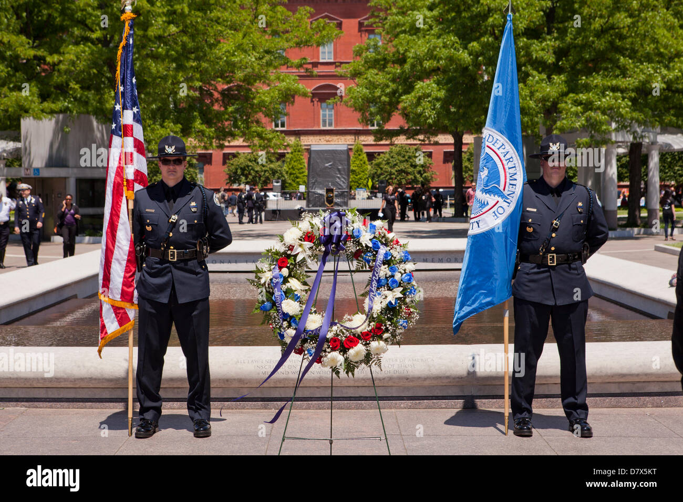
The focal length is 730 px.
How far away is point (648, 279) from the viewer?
471 inches

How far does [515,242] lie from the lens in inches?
235

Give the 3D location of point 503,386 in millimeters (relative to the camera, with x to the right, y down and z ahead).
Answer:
(1422, 1187, 6410)

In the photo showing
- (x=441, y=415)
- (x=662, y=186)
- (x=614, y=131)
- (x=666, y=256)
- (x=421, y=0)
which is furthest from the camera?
(x=662, y=186)

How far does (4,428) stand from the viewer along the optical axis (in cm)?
587

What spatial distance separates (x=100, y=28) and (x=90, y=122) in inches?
172

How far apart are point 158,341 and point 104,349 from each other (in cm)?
112

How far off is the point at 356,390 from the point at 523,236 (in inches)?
76.7

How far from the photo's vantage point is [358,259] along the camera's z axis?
5.66 meters

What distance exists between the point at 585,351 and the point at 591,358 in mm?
483

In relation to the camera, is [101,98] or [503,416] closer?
[503,416]

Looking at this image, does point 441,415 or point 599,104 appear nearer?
point 441,415

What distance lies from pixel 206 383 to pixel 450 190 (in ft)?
219

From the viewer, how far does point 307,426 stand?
5938 millimetres

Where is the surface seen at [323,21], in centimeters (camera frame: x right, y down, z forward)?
(-81, -1031, 3278)

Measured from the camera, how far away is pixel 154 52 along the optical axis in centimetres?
2402

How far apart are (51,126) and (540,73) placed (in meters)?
17.4

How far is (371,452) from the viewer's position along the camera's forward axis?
209 inches

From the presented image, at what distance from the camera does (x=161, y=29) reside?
2362 cm

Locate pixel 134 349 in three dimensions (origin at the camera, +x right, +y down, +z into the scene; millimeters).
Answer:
(-2087, 992, 7355)

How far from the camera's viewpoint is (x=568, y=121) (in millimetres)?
21812
